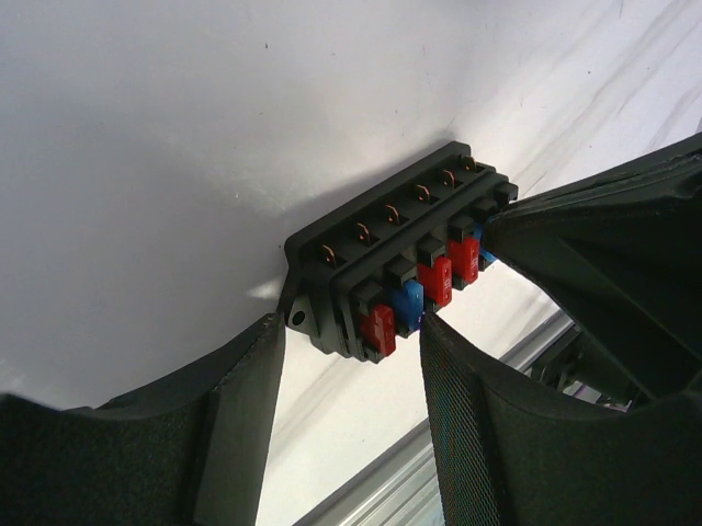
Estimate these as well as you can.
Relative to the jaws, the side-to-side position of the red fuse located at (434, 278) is 3.5cm right.
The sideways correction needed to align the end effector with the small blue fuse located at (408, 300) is 2.5cm right.
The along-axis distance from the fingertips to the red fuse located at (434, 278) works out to 0.9cm.
